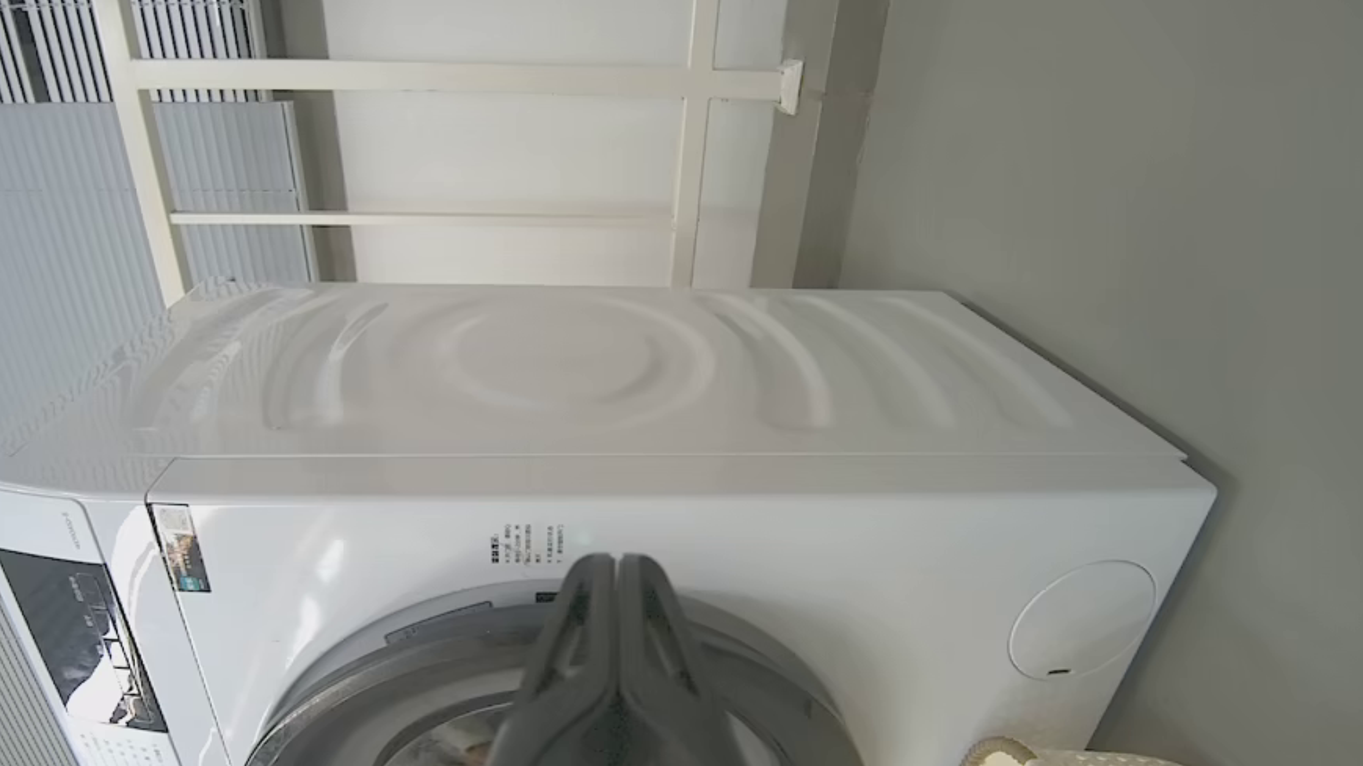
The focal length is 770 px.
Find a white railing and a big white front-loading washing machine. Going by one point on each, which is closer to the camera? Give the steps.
White railing: at (137, 77), depth ≈ 92.6 cm
Big white front-loading washing machine: at (284, 520), depth ≈ 43.8 cm
Compare the depths: 43.8 < 92.6
Closer: big white front-loading washing machine
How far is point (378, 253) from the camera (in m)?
1.150
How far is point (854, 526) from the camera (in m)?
0.458
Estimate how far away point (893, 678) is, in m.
0.528
